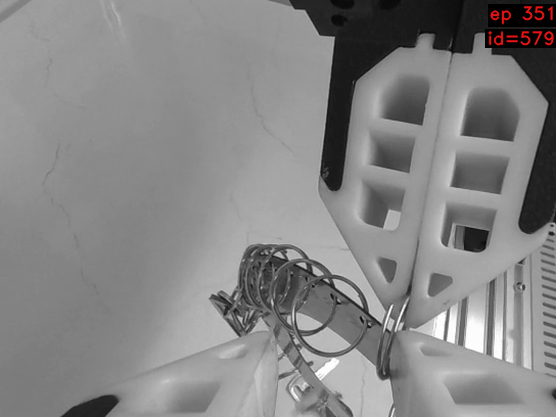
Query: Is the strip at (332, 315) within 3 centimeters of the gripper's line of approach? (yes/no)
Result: Yes.
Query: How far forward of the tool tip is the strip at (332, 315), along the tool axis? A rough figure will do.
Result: 3 centimeters.
